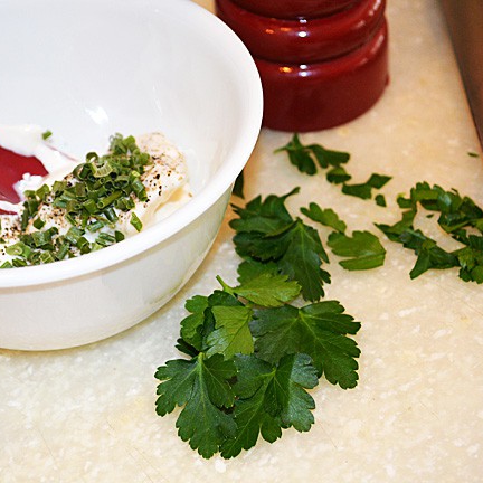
the white cream mixture camera range (cm) ... 59.7
camera-to-fresh parsley sprig at (261, 337) distance (cm) ... 53.7
the parsley leaf at (282, 243) camera depth (cm) ... 57.3
distance from point (335, 233) to the fresh parsley sprig at (261, 337) (cm) ... 7.2
